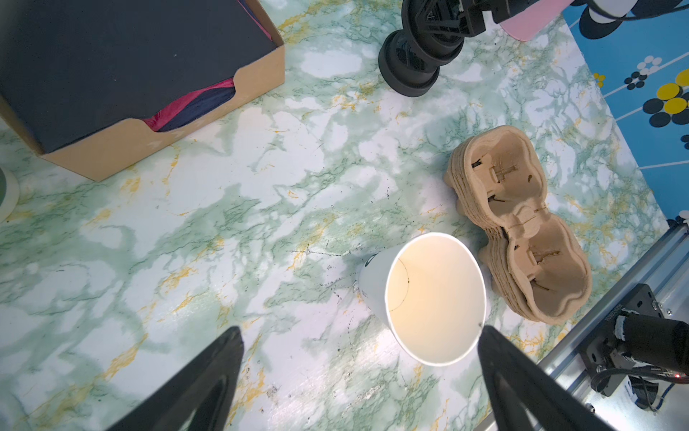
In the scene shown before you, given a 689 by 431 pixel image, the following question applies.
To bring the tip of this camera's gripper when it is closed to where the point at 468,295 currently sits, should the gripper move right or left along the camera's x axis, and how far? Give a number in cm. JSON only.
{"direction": "right", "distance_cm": 9.7}

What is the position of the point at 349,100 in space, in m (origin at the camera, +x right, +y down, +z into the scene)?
(-0.008, -0.127, 0.318)

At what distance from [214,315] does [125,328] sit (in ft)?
0.223

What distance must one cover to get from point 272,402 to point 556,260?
353mm

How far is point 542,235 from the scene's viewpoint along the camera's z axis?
305 mm

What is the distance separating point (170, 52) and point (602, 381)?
2.114ft

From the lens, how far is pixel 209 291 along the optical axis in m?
0.232

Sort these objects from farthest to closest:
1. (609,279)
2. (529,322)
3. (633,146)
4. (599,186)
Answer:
1. (633,146)
2. (599,186)
3. (609,279)
4. (529,322)

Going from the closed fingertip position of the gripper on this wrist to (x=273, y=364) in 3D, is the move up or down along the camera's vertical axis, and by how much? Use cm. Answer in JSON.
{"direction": "down", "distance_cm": 9.8}

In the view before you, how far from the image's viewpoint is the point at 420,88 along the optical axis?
1.110ft

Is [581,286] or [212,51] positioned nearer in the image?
[212,51]

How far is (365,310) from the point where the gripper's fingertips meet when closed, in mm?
189

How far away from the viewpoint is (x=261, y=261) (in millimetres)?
250

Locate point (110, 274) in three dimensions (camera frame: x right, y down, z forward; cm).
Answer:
(-21.6, 5.9, 21.2)

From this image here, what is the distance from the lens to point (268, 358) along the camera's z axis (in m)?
0.236

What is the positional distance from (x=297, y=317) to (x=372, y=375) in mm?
103

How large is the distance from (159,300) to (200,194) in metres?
0.097

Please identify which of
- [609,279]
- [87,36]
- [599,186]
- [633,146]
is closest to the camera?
[87,36]

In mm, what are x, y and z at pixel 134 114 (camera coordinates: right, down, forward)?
(-179, -67, 194)

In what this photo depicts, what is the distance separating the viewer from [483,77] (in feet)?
1.333

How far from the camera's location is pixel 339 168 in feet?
0.971

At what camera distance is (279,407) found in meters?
0.231

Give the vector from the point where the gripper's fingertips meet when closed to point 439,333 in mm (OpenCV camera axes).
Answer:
(73, 57, 117)

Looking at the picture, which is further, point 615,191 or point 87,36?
point 615,191

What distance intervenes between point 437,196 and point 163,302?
0.322 m

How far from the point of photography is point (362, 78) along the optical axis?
331 millimetres

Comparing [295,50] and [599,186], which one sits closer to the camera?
[295,50]
